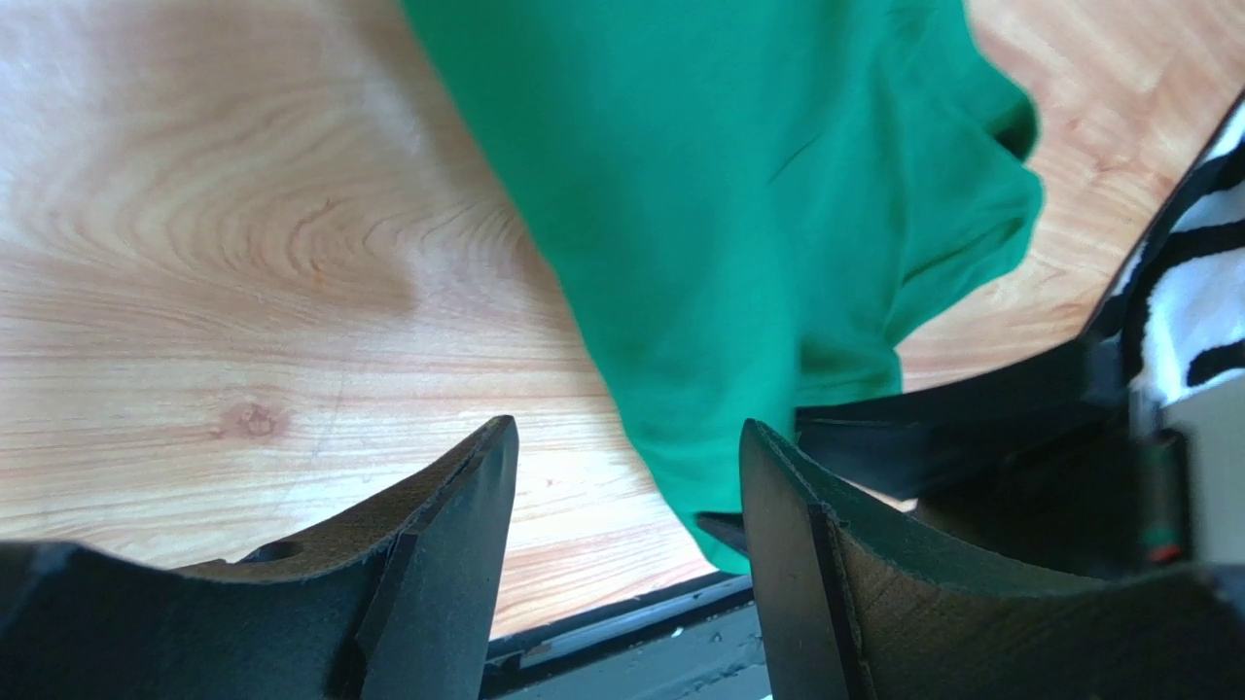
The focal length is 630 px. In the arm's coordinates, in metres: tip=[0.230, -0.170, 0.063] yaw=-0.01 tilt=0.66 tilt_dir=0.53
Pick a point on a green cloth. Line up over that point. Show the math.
Green cloth: at (754, 152)
Where the gripper would land: (524, 333)
Gap right in the picture ≈ 0.082 m
Gap up in the picture ≈ 0.045 m
Picture right, in the arm's axes = (cos(yaw), sin(yaw)) = (cos(-0.01), sin(-0.01)) = (1.000, -0.010)
Picture up, in the arm's axes = (-sin(yaw), cos(yaw)) = (0.010, 1.000)
Move = gap right × picture right + gap up × picture up = 0.082 × (1.000, -0.010) + 0.045 × (0.010, 1.000) = (0.082, 0.044) m
New position = tip + move = (0.230, -0.170) + (0.082, 0.044) = (0.312, -0.126) m
Distance to move = √(0.082² + 0.044²) = 0.093 m
Lined up already (within 0.02 m)? 0.093 ≥ 0.02, so no
